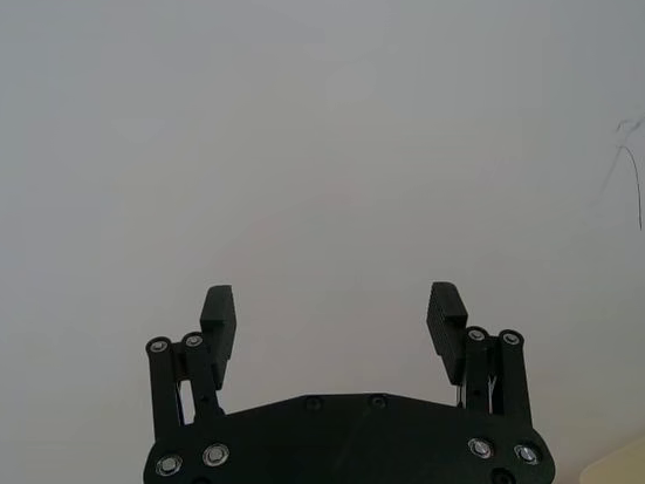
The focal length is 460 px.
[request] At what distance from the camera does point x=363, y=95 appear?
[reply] The depth is 46.8 centimeters.
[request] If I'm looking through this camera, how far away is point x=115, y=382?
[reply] Roughly 38.6 centimeters.
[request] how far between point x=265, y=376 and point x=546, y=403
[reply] Best guess: 32.9 centimeters.
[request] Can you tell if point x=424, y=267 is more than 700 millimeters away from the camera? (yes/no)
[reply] no
